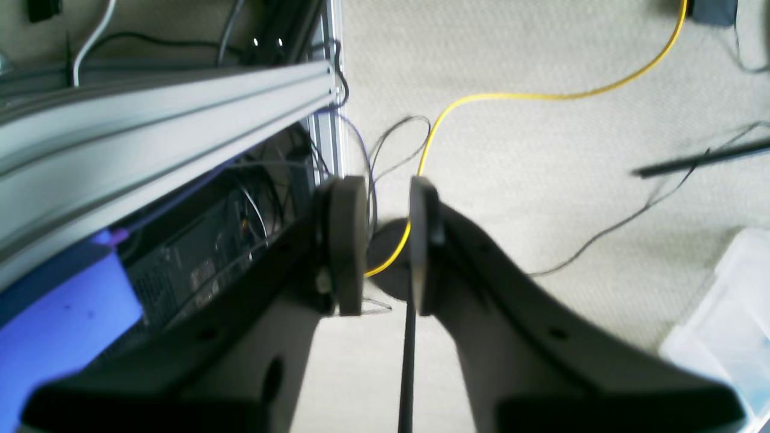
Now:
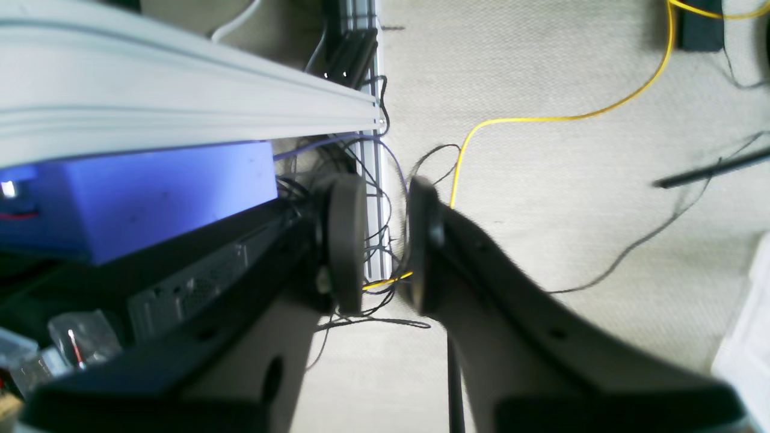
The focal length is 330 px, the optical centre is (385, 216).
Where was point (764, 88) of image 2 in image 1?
[767, 74]
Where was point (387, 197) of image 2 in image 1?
[346, 173]
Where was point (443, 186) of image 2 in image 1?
[410, 164]
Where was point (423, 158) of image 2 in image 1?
[388, 131]
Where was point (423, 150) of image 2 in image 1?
[389, 121]
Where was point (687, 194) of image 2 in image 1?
[664, 185]
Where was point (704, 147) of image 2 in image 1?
[694, 135]
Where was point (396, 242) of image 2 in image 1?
hidden
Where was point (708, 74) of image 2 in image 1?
[714, 50]
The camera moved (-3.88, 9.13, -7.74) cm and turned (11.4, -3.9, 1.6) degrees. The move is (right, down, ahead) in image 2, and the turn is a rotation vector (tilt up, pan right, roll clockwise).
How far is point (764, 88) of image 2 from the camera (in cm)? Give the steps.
Match in image 1: (767, 74)
Lens distortion: too large to triangulate
Depth ~ 59.1 cm
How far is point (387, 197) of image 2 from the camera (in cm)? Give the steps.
Match in image 1: (346, 173)
Lens distortion: small
Corrected for the turn = (346, 173) rotated by (-11.4, 3.9, -1.6) degrees = (369, 240)
Shift in y = 240 - 197 = 43 px
Pixels from centre = 240 - 216 = 24 px
Depth = (focal length * move down - pixels from centre * move ahead) / shift = (330 * 9.13 - 24 * (-7.74)) / 43 = (3012.9 - (-185.76)) / 43 = 3198.66 / 43 = 74.4 cm
